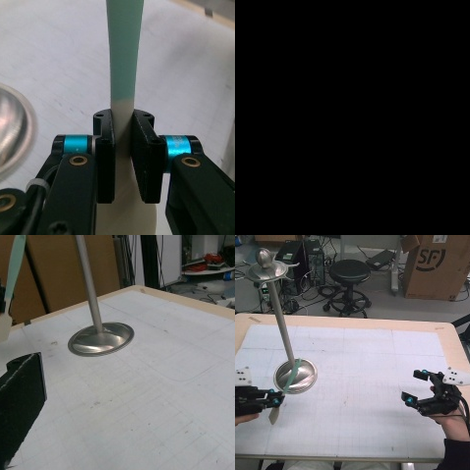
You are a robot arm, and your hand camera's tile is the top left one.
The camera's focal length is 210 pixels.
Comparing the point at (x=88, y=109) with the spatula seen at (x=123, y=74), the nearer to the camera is the spatula seen at (x=123, y=74).
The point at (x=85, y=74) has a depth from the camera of 12.4in.
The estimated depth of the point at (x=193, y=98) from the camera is 13.4in.
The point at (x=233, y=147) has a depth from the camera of 15.1in.
